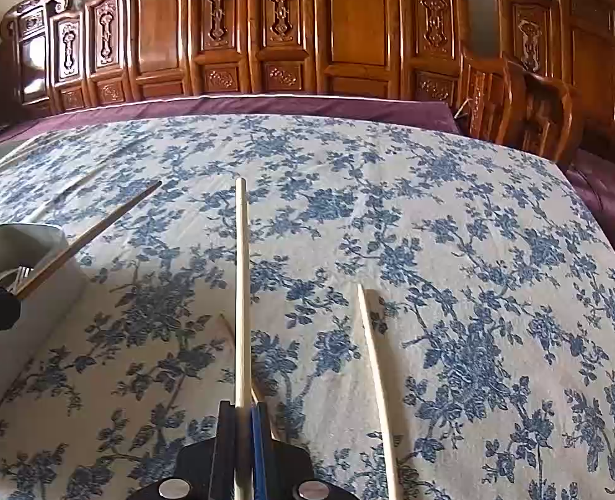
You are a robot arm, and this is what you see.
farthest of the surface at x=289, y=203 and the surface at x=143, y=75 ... surface at x=143, y=75
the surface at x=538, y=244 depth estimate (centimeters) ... 34.7
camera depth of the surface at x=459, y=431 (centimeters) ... 19.2
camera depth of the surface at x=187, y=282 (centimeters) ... 28.8
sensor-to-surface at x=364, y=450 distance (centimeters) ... 18.4
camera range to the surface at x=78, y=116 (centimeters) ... 123.4
